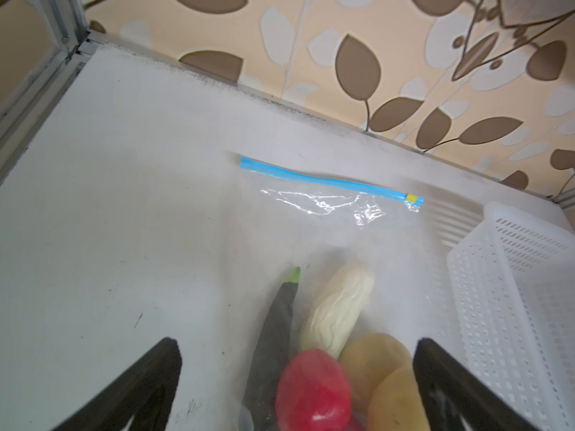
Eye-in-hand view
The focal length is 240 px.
shift to point the fingers at the red apple at (314, 389): right: 1.3 cm; down: 9.4 cm
fingertip plane to the yellow potato at (369, 360): 8.5 cm
the blue zipper depth along approach from the gripper tips: 25.9 cm
the yellow potato at (369, 360) side relative to gripper (left/right): right
gripper approach distance the red apple at (314, 389): 3.9 cm
the blue zipper lateral side vs the fingertips: left
gripper-frame vertical shift to the yellow potato at (369, 360): down: 13.1 cm
